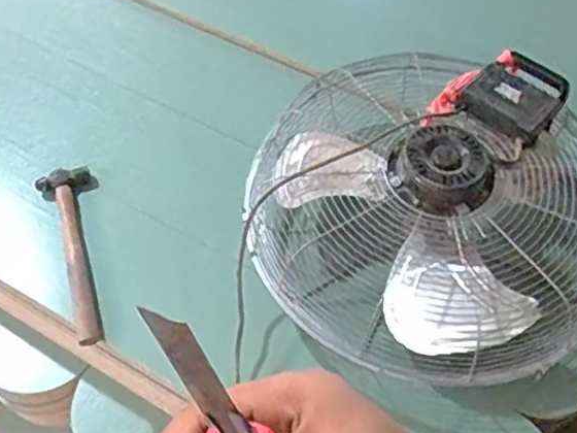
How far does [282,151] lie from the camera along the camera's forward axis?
2.979 ft

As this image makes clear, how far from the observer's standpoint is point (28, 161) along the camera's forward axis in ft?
3.433

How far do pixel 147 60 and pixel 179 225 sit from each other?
0.340 metres

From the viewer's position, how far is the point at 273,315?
2.744 feet

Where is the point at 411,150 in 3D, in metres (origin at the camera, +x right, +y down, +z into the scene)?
(0.155, -0.084, 0.849)

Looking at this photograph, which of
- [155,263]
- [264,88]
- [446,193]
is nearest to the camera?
[446,193]

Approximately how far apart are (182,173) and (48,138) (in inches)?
8.57

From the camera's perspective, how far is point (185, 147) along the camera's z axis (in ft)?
3.501

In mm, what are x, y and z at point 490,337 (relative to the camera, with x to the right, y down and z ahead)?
(230, 138, 767)

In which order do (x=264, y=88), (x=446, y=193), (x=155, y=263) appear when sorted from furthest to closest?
(x=264, y=88)
(x=155, y=263)
(x=446, y=193)

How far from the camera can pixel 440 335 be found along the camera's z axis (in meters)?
0.803

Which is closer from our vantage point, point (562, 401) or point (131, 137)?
point (562, 401)

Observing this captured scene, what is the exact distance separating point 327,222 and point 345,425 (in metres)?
0.721

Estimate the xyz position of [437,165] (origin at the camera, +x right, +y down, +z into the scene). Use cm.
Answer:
(18.4, -6.3, 83.6)

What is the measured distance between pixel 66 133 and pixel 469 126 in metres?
0.612

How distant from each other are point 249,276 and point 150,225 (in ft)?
0.784

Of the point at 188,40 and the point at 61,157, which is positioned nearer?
the point at 61,157

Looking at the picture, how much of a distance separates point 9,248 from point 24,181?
0.347 feet

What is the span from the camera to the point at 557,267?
95.0 cm

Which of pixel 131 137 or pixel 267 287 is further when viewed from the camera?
pixel 131 137

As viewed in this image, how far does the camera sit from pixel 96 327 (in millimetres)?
847

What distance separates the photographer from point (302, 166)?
89.1 cm

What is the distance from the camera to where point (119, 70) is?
3.816 feet
